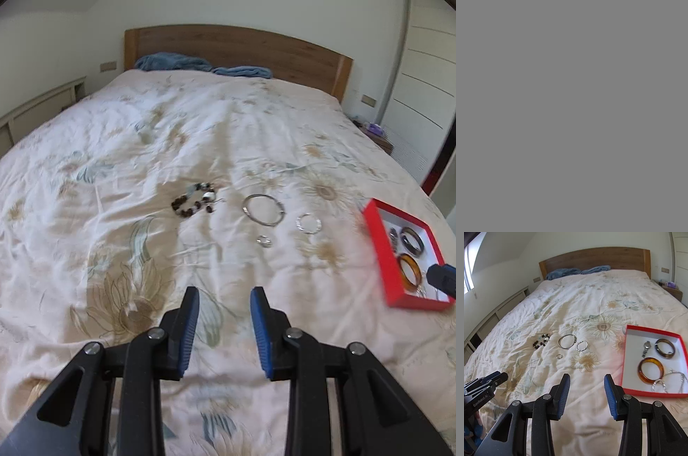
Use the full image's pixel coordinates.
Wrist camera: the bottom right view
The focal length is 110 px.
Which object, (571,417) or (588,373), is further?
(588,373)

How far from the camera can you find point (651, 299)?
0.493m

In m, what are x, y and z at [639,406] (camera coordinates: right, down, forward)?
(0.045, 0.045, 0.057)

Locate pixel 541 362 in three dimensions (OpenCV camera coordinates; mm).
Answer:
(-115, 61, 336)

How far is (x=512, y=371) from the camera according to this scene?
0.326 m

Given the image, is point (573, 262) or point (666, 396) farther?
point (573, 262)

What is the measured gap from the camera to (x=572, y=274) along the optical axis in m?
1.265

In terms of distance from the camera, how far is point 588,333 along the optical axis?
1.205ft

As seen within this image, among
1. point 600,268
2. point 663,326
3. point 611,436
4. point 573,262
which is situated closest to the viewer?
point 611,436

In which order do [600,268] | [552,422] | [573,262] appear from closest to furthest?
[552,422]
[600,268]
[573,262]

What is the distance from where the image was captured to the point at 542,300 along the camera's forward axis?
0.846m

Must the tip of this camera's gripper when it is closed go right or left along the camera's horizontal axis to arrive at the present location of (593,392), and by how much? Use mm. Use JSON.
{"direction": "right", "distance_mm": 26}

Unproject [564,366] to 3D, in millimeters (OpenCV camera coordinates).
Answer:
(-34, 65, 305)

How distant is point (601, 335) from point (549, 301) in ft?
1.953

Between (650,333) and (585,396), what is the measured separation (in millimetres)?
274

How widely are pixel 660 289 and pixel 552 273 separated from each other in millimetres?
1368

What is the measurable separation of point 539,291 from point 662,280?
6.572 feet

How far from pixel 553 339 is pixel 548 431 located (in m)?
0.372

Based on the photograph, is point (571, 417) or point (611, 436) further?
point (571, 417)

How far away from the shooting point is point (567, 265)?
141.5 centimetres

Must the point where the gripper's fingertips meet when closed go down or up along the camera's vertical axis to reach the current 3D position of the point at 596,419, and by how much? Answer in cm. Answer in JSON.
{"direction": "down", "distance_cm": 11.6}

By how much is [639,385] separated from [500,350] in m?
0.568

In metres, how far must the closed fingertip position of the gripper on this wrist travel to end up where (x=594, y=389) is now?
0.130

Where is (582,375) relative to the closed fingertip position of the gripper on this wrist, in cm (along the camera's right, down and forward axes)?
(0.3, 3.8, 14.4)

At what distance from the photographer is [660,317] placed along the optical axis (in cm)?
34.2

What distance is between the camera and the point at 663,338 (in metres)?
0.263

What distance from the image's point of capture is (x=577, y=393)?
23.9cm
